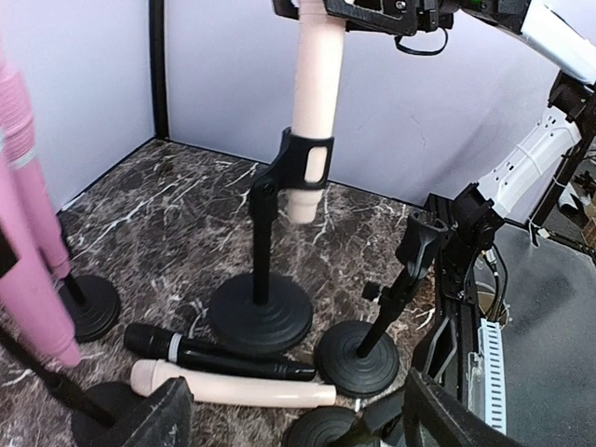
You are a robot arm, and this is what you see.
### Tell me the name of whichever is closer to the gripper's fingertips, the black microphone at pixel column 152, row 342 or the beige microphone at pixel column 228, row 390.
beige microphone

### Looking at the image, are the gripper's fingertips to the left or to the right of the stand at pixel column 357, row 358?
left

### fingertips past the stand at pixel column 357, row 358 after moving the gripper 12 inches forward? Answer yes or no.
yes

